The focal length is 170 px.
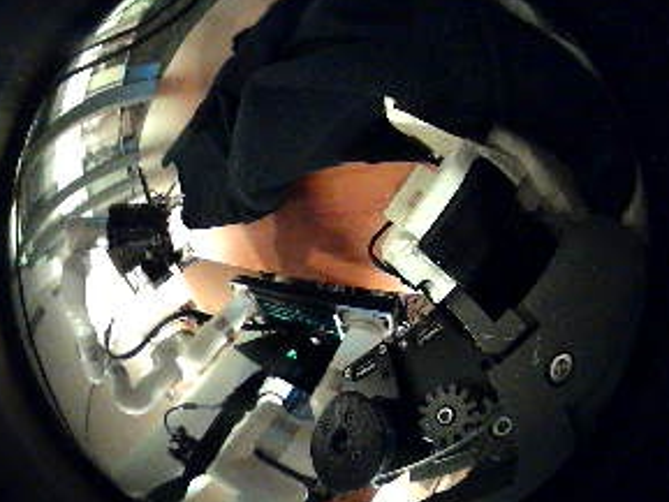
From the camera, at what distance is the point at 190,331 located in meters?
0.447

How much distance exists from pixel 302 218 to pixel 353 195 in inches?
3.39

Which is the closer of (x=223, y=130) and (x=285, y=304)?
(x=223, y=130)

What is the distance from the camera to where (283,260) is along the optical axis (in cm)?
31.2

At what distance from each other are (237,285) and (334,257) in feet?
1.641

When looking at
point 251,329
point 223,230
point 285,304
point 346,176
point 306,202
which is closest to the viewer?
point 346,176

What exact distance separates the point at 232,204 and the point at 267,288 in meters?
0.310

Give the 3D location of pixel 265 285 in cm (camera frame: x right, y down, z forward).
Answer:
(-22.1, 11.3, 53.2)

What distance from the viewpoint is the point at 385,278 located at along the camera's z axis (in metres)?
0.236

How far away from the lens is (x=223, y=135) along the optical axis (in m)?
0.212

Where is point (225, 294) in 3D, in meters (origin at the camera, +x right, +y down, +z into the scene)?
(-2.010, 0.838, 2.868)

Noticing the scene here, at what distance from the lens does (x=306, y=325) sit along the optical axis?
513 mm

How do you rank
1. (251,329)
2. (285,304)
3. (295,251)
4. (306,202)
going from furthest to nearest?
(251,329) → (285,304) → (295,251) → (306,202)

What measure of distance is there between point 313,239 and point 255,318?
21.41 inches

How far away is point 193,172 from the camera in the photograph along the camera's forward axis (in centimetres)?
29.2

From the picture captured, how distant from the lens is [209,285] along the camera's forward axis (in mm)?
3172

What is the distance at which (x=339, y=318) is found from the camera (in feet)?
1.335

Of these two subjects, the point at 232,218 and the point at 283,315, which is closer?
the point at 232,218

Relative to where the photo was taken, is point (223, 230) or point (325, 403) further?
point (223, 230)

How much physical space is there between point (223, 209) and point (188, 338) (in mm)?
453

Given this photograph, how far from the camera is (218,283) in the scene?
2759 mm

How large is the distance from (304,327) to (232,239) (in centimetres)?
34.4

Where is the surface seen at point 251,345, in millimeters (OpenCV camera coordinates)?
(-302, 353, 558)
